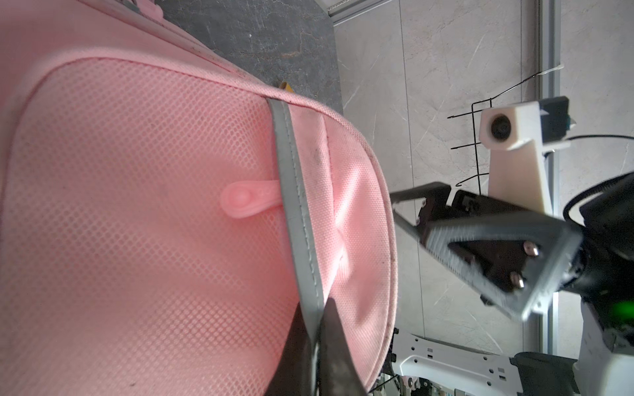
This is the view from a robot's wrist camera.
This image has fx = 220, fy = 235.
Q: What depth would a depth sensor at the camera report for point (445, 23) in centimetres? Answer in JSON.
A: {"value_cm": 56.9}
Q: Could you tell me how far apart point (457, 294) and point (445, 23) really are in centimetres? Answer in JSON.
A: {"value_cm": 71.9}
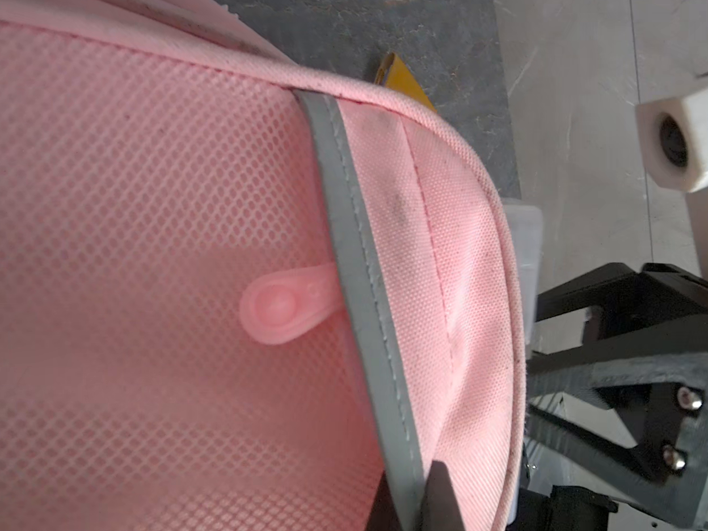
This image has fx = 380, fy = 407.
Q: What depth would a depth sensor at the camera report for point (550, 364) in centimetres? Answer in JSON.
A: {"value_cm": 12.4}
Q: Could you tell me how far apart point (691, 310) and point (498, 255) really are in centimetres? Answer in JSON.
A: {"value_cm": 7.9}
